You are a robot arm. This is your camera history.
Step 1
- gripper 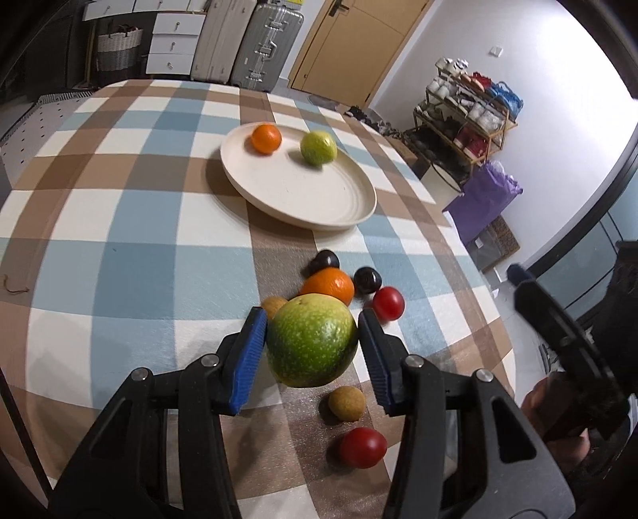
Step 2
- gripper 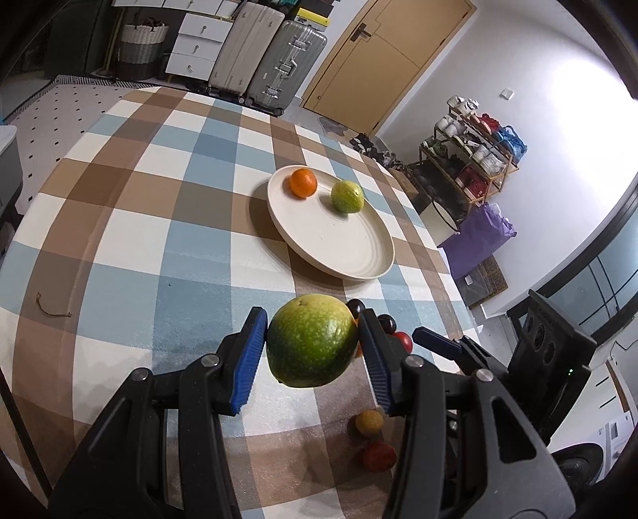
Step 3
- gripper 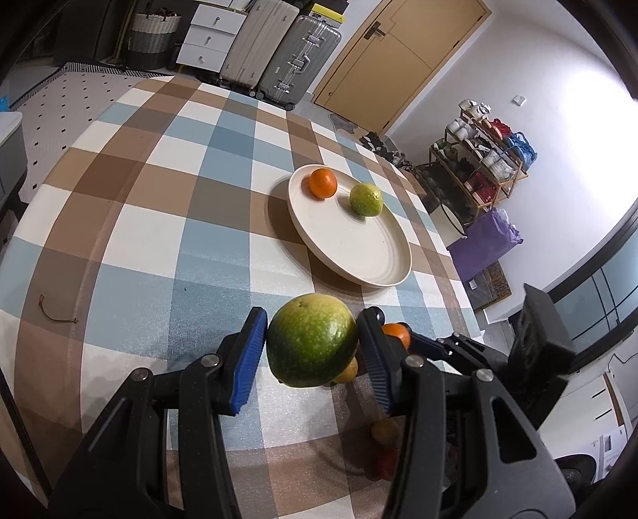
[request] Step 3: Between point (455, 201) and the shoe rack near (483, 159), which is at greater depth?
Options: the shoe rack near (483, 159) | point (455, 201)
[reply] point (455, 201)
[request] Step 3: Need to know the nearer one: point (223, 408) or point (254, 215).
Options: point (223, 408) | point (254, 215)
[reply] point (223, 408)
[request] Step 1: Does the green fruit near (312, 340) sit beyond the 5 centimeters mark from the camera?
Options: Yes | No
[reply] Yes
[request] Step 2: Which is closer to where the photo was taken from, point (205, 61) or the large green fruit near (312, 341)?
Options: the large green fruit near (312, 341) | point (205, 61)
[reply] the large green fruit near (312, 341)
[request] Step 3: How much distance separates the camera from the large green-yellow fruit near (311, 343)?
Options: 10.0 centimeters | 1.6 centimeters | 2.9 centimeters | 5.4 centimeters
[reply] 10.0 centimeters
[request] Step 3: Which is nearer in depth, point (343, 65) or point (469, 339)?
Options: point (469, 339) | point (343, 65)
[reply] point (469, 339)
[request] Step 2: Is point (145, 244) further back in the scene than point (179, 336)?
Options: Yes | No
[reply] Yes
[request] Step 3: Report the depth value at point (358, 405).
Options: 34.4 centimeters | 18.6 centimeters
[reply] 18.6 centimeters
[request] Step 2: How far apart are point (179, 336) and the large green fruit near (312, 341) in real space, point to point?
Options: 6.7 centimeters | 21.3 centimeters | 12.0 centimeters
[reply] 12.0 centimeters
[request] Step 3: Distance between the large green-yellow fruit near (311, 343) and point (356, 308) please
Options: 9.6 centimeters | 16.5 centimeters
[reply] 16.5 centimeters
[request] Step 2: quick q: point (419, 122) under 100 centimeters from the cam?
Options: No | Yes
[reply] No
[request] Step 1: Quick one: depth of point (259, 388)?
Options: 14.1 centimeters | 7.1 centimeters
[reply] 14.1 centimeters
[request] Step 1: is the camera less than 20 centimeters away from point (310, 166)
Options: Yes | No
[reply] No
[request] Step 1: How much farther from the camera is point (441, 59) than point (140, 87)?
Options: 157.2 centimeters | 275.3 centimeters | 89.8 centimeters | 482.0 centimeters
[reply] 89.8 centimeters
